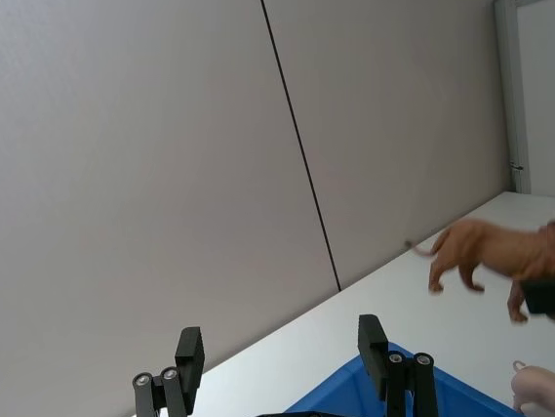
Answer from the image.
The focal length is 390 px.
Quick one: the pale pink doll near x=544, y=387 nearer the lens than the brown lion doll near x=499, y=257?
no
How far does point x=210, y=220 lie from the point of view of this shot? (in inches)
19.4 in
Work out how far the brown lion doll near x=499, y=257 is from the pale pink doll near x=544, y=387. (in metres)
0.176 m
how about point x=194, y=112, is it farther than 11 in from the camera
yes
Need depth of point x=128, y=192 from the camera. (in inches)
17.3 in
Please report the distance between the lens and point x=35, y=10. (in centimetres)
37.2 cm
